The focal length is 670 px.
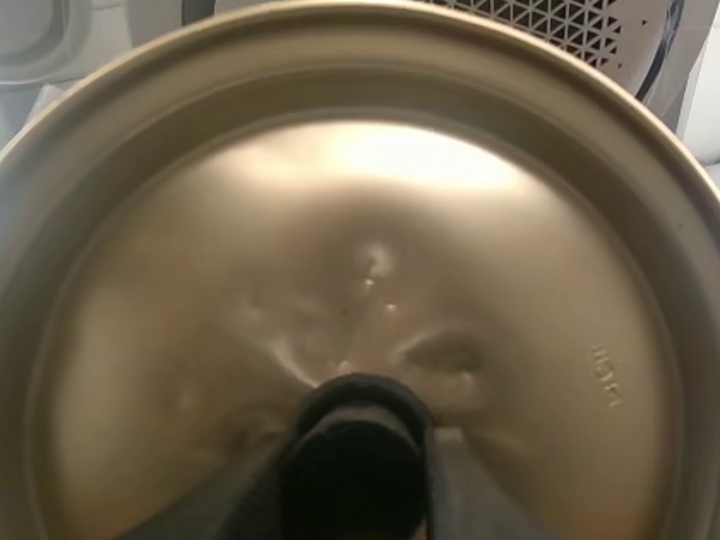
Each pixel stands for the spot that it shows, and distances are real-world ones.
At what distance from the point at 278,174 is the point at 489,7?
99.8 centimetres

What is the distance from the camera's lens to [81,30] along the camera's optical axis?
4.120 ft

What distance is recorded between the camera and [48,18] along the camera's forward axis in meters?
1.237

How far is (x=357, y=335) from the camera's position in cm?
14.5

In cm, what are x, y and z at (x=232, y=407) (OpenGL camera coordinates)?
(-2.7, -3.0, -14.6)

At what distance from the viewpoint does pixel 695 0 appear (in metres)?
1.094

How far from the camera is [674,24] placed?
1126 millimetres

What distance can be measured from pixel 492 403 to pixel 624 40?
1.141 meters

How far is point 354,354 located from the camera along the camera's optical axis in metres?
0.144

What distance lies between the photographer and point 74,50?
4.179 ft

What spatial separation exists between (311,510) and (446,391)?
3.9 centimetres

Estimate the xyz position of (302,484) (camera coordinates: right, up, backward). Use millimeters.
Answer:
(-10, -38, -120)

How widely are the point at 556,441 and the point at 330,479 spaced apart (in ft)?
0.173

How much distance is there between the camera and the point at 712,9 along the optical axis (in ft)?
3.653
